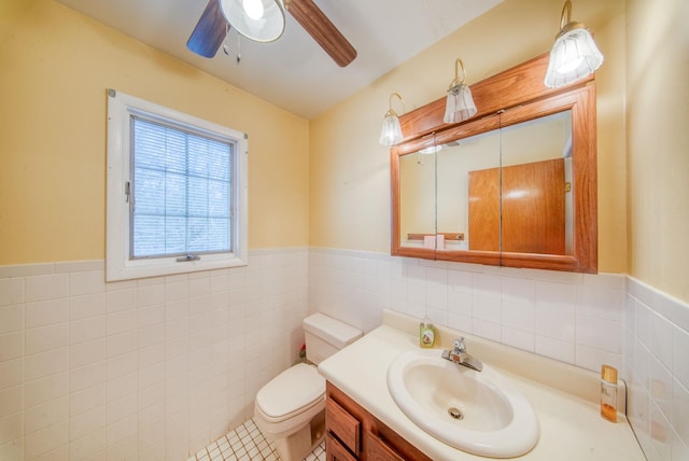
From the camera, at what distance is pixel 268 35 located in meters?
0.73

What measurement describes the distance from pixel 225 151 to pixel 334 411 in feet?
5.28

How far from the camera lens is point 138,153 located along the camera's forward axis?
1.16 meters

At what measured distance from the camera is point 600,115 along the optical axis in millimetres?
740

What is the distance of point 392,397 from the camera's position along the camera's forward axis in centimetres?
78

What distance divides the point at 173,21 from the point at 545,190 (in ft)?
5.78

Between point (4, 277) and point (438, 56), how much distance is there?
2097mm

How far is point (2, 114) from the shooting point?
842 millimetres

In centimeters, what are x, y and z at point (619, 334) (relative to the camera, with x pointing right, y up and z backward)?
(90, -34, -72)

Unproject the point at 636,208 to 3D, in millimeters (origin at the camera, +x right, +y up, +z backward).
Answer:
(867, 65, -653)

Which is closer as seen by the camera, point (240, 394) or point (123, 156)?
point (123, 156)

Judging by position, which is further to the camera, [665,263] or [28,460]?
[28,460]

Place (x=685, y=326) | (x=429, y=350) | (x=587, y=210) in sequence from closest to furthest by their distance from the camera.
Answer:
(x=685, y=326) < (x=587, y=210) < (x=429, y=350)

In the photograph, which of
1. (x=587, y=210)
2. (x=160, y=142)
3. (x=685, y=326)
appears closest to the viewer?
(x=685, y=326)

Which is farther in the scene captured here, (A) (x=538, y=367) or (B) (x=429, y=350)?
(B) (x=429, y=350)

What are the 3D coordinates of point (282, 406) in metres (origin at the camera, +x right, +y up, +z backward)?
(-0.34, -0.96, -1.20)

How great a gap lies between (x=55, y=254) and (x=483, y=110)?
6.26ft

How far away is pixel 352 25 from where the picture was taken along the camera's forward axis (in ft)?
3.38

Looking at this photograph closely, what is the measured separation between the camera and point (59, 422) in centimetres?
95

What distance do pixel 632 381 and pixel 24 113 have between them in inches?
92.4

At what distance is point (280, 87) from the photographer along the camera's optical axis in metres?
1.48

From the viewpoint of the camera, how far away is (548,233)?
81 centimetres

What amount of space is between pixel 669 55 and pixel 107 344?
219 cm
